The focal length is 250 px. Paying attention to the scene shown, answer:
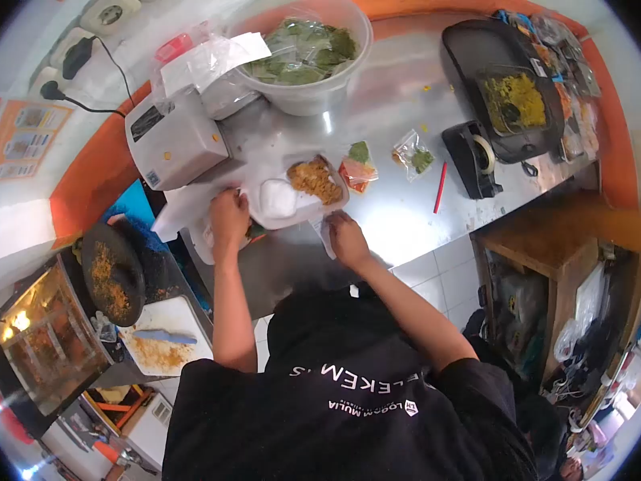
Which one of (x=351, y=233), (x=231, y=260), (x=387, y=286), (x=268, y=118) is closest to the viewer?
(x=231, y=260)

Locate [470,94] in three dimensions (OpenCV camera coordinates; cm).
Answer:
(43.5, -42.3, 51.6)

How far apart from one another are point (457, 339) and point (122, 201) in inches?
37.27

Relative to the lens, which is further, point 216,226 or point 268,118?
point 268,118

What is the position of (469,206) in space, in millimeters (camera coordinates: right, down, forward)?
(409, -95, 581)

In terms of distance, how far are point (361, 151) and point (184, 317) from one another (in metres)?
0.681

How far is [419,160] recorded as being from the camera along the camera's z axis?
548 mm

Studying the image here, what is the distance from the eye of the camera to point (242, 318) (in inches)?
15.84

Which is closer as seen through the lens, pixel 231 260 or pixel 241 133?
pixel 231 260

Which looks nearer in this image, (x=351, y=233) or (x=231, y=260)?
(x=231, y=260)

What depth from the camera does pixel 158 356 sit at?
27.37 inches

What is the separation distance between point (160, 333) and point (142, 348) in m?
0.173

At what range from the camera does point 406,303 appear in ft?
1.365

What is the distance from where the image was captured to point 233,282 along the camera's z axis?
1.343 ft

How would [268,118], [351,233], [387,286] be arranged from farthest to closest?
[268,118], [351,233], [387,286]

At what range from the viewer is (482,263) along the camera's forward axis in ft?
4.618

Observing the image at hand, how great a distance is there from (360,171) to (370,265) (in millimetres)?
226

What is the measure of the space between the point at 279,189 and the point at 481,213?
0.550 metres

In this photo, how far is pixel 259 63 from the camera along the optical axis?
0.395m

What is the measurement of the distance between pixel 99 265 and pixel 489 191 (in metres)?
1.203

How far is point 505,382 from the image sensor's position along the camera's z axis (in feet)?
0.848

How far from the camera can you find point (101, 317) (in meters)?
0.559

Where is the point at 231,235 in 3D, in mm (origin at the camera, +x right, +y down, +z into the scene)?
(-154, -8, 408)
